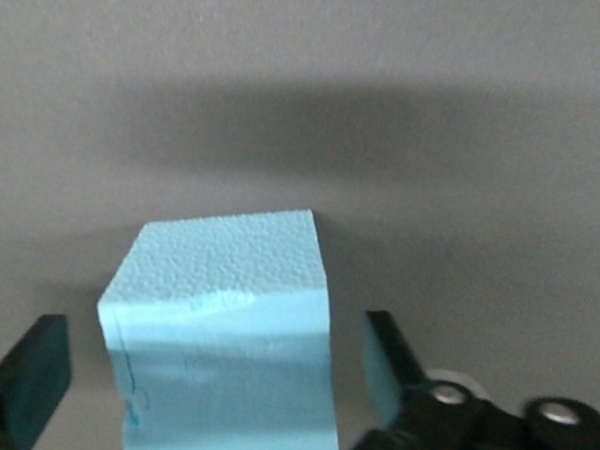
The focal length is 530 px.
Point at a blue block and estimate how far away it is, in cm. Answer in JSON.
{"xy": [212, 310], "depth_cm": 12.8}
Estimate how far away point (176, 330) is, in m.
0.129
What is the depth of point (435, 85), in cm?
17.2
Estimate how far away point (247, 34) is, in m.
0.169
